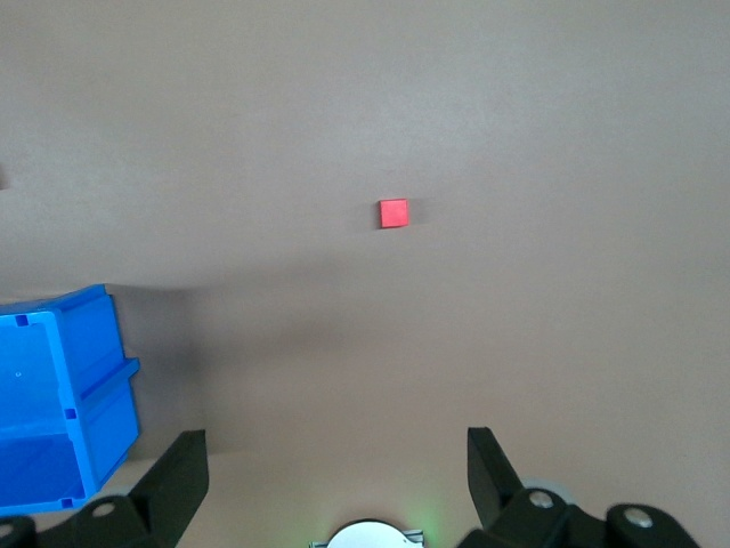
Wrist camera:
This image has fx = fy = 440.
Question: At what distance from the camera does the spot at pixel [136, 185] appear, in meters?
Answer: ~0.60 m

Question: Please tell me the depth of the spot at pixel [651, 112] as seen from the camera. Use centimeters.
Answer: ~60 cm

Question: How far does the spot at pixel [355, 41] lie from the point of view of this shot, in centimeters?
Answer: ~57 cm

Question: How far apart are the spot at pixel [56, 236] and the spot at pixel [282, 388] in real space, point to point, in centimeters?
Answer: ~38 cm

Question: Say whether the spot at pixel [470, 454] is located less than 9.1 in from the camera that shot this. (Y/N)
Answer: Y

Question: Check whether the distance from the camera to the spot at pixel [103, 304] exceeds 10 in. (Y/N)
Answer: Y

